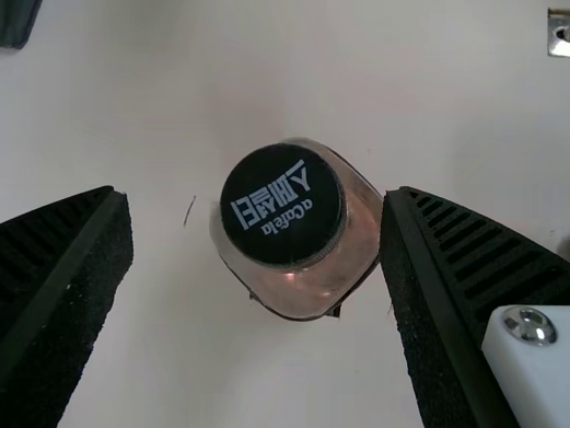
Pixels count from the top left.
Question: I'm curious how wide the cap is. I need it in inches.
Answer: 1.6

